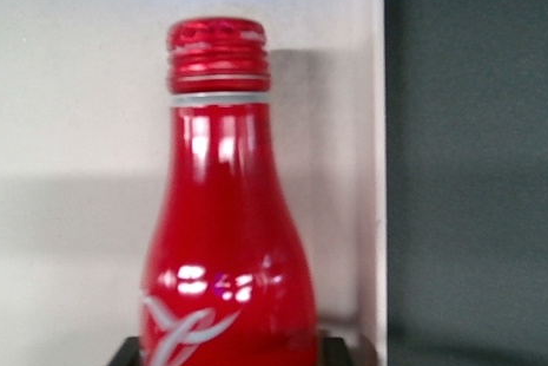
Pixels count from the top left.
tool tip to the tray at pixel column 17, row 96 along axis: 4.2 cm
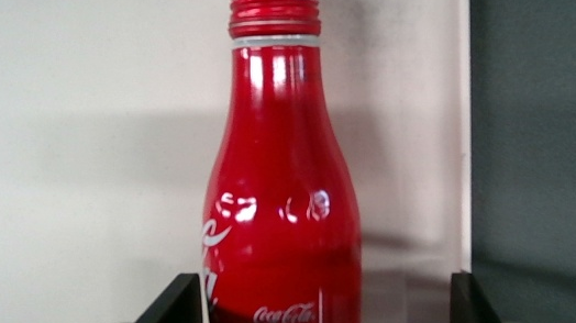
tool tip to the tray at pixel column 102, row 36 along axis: 4.5 cm
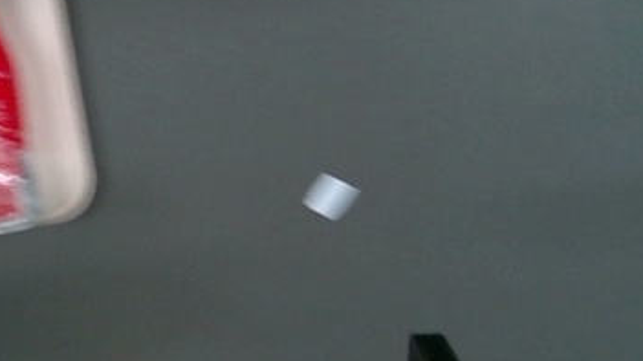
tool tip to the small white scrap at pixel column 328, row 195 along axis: 37.7 cm
